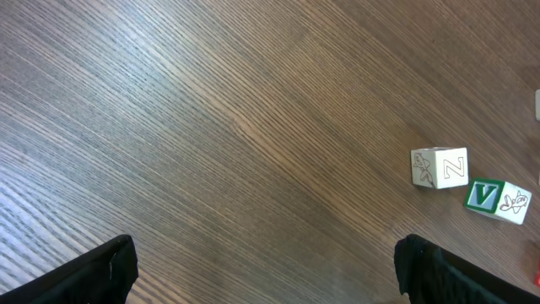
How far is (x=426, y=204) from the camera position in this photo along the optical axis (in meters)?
0.25

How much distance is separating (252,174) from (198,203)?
46 mm

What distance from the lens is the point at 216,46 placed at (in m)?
0.21

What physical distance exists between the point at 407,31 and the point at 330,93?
93 millimetres

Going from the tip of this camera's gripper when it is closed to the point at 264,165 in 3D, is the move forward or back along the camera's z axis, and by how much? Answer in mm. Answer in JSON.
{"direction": "forward", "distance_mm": 121}

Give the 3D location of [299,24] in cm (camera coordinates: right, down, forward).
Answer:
(2.3, -10.3, 22.0)

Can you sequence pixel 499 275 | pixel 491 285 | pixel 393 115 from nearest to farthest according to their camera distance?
pixel 491 285, pixel 393 115, pixel 499 275

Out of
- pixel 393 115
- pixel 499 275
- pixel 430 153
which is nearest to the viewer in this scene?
pixel 430 153

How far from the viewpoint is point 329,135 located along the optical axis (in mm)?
226

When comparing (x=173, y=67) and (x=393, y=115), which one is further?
(x=393, y=115)

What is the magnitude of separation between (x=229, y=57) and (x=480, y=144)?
0.24 metres

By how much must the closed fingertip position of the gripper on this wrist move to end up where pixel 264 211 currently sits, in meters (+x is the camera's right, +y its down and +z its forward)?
(-0.004, 0.013, 0.121)

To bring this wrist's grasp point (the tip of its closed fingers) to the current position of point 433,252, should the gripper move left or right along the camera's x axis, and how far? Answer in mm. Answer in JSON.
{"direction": "right", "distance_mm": 48}

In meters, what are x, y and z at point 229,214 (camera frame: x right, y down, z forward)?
(-0.032, 0.048, 0.211)

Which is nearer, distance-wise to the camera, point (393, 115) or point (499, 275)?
point (393, 115)

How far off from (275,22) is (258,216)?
15.4 cm

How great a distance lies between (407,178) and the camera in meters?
0.24

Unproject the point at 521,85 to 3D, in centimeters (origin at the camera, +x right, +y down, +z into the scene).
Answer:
(24.4, -6.5, 26.5)

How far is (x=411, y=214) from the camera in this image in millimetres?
243

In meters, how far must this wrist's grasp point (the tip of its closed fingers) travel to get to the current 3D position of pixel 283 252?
0.13

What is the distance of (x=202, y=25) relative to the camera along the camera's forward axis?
20.5cm

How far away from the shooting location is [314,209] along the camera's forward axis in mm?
225

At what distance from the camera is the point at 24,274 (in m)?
0.18

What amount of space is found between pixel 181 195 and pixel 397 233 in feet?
0.61

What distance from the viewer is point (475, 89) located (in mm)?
254

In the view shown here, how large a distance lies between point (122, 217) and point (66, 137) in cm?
6.8

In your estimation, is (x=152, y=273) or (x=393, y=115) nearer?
(x=152, y=273)
